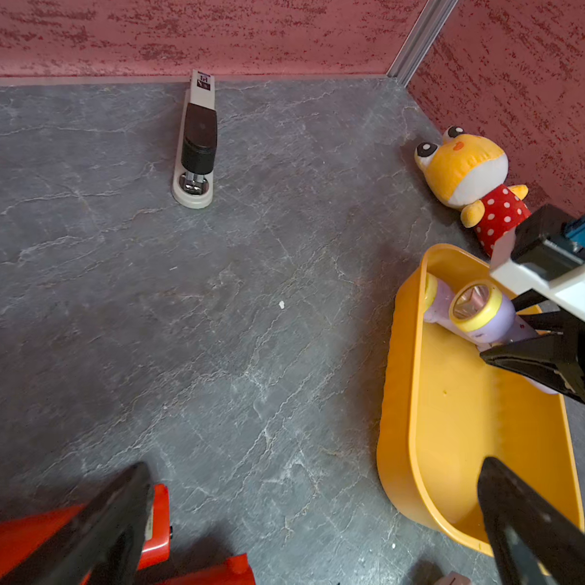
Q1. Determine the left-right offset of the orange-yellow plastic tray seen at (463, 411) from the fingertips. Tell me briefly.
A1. Probably 150 millimeters right.

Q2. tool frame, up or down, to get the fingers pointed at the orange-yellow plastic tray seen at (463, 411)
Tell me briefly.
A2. Shift down.

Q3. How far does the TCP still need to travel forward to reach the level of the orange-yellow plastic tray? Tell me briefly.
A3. Around 184 millimeters forward.

